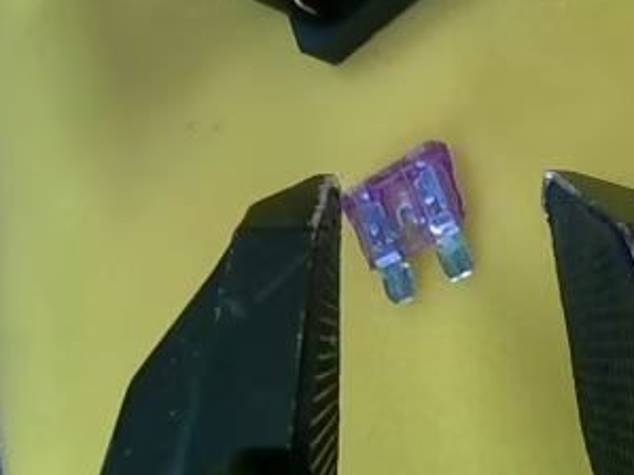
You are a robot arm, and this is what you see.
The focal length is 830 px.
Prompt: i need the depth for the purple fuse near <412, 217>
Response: Roughly 11.8 cm

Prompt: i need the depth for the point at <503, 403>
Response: Roughly 10.9 cm

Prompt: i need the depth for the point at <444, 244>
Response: Roughly 11.5 cm

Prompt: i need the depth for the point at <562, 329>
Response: Roughly 10.4 cm

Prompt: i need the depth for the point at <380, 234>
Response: Roughly 12.1 cm

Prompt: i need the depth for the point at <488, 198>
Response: Roughly 11.5 cm

